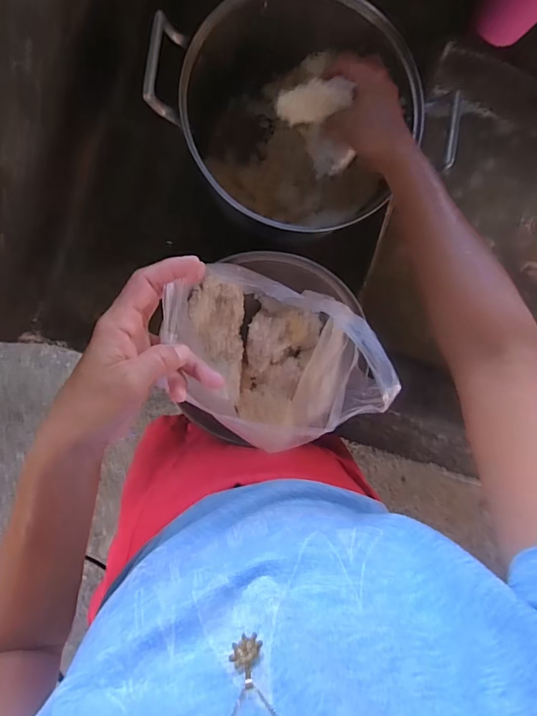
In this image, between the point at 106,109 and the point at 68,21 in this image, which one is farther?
the point at 106,109

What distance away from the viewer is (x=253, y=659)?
0.212m

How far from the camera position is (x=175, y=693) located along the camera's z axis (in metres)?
0.208

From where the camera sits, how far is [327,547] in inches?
9.98

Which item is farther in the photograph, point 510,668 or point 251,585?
point 251,585

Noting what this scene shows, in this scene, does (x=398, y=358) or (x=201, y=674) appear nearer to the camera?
(x=201, y=674)

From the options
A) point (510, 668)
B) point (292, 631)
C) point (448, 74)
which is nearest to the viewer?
point (510, 668)

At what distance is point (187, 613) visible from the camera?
229 mm

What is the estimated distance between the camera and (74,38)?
0.425 meters

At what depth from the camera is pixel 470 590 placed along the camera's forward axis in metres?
0.217

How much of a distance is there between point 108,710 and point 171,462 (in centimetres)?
34.8

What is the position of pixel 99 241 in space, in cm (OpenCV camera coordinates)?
(-21.7, -15.0, 56.6)

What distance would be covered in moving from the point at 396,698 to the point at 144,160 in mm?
580

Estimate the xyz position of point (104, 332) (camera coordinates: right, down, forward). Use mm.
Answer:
(-103, -16, 277)

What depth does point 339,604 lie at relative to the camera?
23.0 centimetres

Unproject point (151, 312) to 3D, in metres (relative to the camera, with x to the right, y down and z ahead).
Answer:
(-0.086, -0.034, 0.323)

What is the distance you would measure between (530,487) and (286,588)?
154mm

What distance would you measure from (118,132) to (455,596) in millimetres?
576

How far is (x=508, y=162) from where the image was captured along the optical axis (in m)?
0.715

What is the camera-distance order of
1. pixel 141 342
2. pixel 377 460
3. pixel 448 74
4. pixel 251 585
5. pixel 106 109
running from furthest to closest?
1. pixel 377 460
2. pixel 448 74
3. pixel 106 109
4. pixel 141 342
5. pixel 251 585

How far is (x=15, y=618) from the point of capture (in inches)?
12.15

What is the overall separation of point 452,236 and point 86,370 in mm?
305

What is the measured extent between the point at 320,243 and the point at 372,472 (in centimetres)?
97.0
